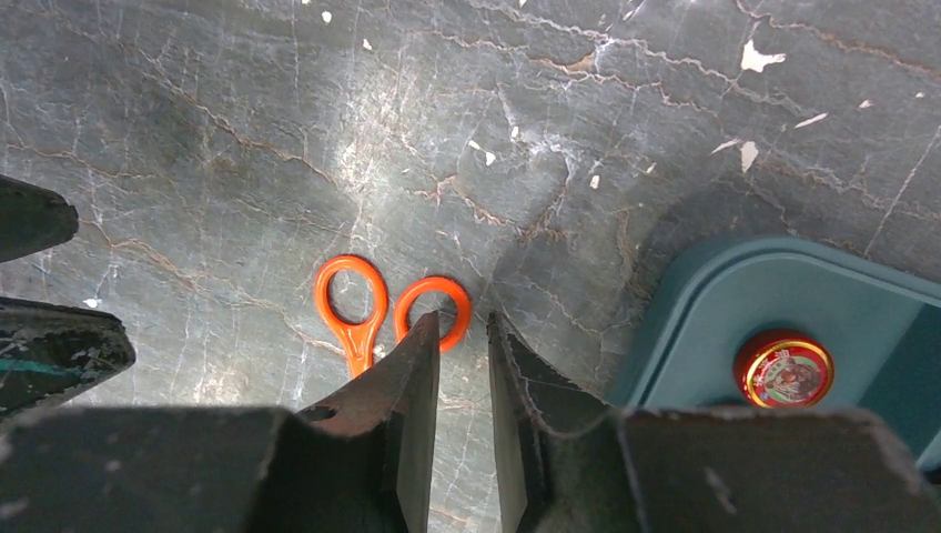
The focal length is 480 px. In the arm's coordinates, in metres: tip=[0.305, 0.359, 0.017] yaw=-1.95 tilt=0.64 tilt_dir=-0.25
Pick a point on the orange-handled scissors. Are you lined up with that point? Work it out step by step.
Orange-handled scissors: pixel (354, 333)
Where the gripper would land if lowered vertically: (464, 315)
Gap right in the image ≈ -0.038 m
Gap up in the image ≈ -0.008 m
Image right, in the arm's axes = (cos(yaw), sin(yaw)) = (cos(-1.95), sin(-1.95)) = (-0.370, -0.929)
Image up, in the arm's axes = (-sin(yaw), cos(yaw)) = (0.929, -0.370)
Move = gap right · image right + gap up · image up = -0.038 · (-0.370, -0.929) + (-0.008) · (0.929, -0.370) = (0.007, 0.038) m
New position = tip + move = (0.305, 0.359) + (0.007, 0.038) = (0.312, 0.397) m
Length of the move = √(0.007² + 0.038²) = 0.039 m
Lined up (within 0.02 m)? 0.039 ≥ 0.02, so no
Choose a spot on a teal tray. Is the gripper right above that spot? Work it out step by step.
Teal tray: pixel (742, 285)
Where the gripper would land if lowered vertically: (464, 315)
Gap right in the image ≈ 0.083 m
Gap up in the image ≈ 0.013 m
Image right, in the arm's axes = (cos(yaw), sin(yaw)) = (cos(-1.95), sin(-1.95)) = (-0.370, -0.929)
Image up, in the arm's axes = (-sin(yaw), cos(yaw)) = (0.929, -0.370)
Move = gap right · image right + gap up · image up = 0.083 · (-0.370, -0.929) + 0.013 · (0.929, -0.370) = (-0.019, -0.082) m
New position = tip + move = (0.305, 0.359) + (-0.019, -0.082) = (0.286, 0.277) m
Length of the move = √((-0.019)² + (-0.082)²) = 0.084 m
Lined up (within 0.02 m)? 0.084 ≥ 0.02, so no
